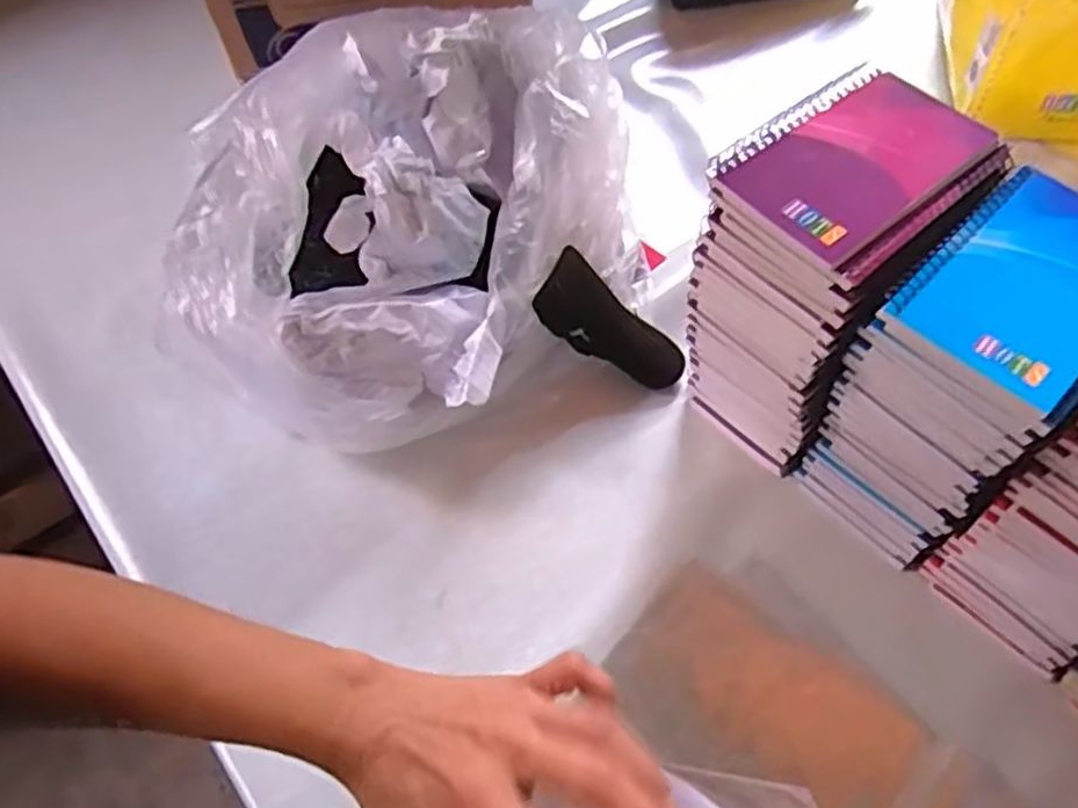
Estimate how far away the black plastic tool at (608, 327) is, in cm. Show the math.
Opposite edges: (549, 273), (672, 389)
True size across the line of sight ~ 12.0 cm
Apparent size = sqrt((672 - 549)**2 + (389 - 273)**2) = 169 px
Focal length ~ 810 px
Depth = focal length * true size / apparent size = 810 * 12.0 / 169 = 57.5 cm
